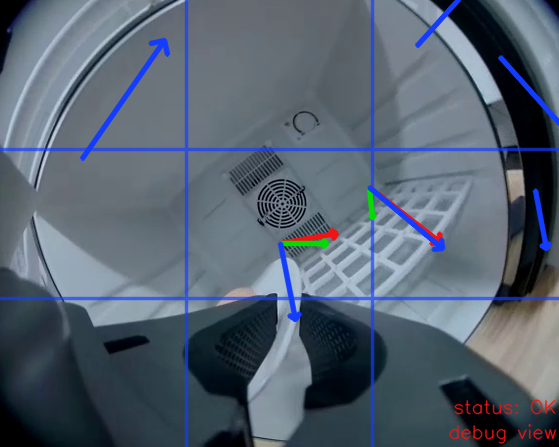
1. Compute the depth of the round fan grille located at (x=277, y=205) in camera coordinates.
0.245 m.
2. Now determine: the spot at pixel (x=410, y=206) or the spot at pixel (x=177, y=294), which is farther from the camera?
The spot at pixel (x=177, y=294).
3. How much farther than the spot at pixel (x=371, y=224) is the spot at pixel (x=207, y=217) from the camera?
0.078 m.
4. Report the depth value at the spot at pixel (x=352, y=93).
0.155 m.
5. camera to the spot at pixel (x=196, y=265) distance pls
0.229 m.
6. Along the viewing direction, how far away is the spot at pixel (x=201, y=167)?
0.225 m.
